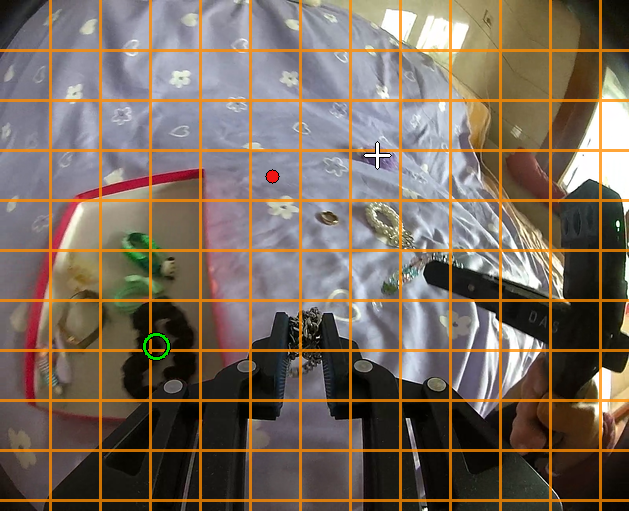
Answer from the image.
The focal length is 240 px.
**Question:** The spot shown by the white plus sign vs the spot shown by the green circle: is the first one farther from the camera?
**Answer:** yes

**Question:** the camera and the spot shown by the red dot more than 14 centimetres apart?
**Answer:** yes

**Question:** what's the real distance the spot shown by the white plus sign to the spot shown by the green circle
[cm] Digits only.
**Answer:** 46.7

